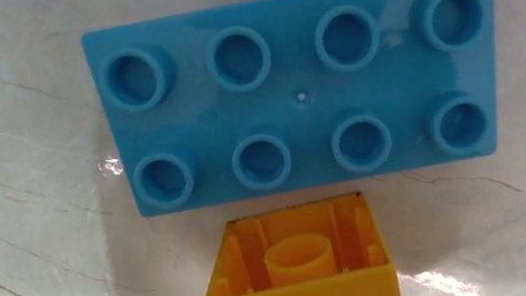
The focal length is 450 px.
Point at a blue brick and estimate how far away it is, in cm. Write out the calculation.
Position in the image: (359, 78)
Edges: (110, 127), (493, 54)
Size in pixels = √((493 − 110)² + (127 − 54)²) = 390 px
True size ≈ 6.2 cm
Distance from the camera = focal length × true size ÷ size in pixels = 450 × 6.2 ÷ 390 = 7.2 cm
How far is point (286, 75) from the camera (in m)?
0.07
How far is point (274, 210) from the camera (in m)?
0.10
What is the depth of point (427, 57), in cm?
7.0
